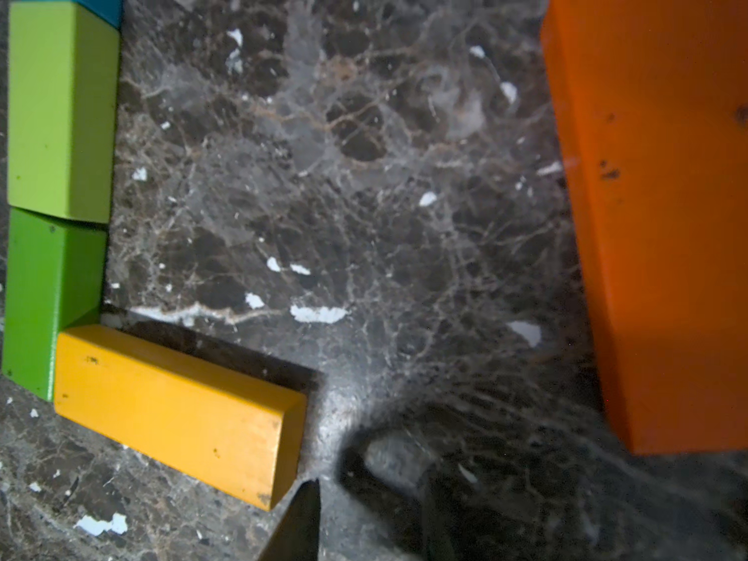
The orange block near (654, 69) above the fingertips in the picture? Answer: Yes.
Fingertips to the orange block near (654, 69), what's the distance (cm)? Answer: 11.0 cm.
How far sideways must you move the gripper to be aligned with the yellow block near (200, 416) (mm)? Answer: 50 mm to the left.
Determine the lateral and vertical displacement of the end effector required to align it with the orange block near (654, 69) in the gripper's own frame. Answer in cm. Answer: 5.2 cm to the right / 9.7 cm up.
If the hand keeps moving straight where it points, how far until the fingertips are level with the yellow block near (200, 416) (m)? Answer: 0.013 m.
